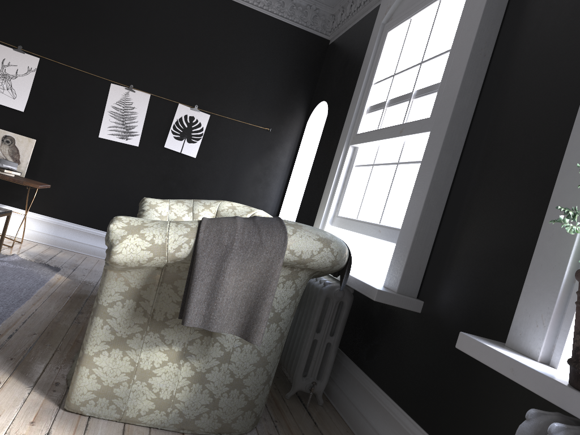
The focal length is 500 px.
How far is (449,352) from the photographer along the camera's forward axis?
2483mm

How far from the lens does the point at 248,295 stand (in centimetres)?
222

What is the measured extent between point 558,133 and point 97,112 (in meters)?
5.22

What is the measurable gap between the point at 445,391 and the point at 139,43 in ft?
17.5

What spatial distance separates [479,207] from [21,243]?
196 inches

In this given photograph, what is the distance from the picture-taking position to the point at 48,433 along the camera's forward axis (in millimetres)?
2087

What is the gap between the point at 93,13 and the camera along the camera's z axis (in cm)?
587

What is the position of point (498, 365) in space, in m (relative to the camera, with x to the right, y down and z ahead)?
(0.72, 0.48, 1.74)

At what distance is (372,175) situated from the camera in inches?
155

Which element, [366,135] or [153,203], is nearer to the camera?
[366,135]

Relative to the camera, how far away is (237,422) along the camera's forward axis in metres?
2.54

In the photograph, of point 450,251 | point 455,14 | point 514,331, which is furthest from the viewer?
point 455,14

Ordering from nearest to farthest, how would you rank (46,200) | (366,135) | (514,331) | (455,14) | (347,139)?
1. (514,331)
2. (455,14)
3. (366,135)
4. (347,139)
5. (46,200)

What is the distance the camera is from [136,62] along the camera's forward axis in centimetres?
603

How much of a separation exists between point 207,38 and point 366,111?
2.88 meters

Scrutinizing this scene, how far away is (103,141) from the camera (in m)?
6.03

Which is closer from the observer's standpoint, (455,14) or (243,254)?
(243,254)

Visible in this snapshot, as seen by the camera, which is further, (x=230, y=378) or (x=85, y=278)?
(x=85, y=278)

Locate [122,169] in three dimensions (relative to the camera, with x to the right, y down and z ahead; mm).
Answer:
(-2043, -704, 6109)

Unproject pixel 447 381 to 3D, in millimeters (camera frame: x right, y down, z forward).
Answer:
(763, 747, 2436)

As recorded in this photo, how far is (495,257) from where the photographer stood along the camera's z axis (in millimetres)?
2357

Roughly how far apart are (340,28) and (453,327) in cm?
468

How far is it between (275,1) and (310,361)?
4756 mm
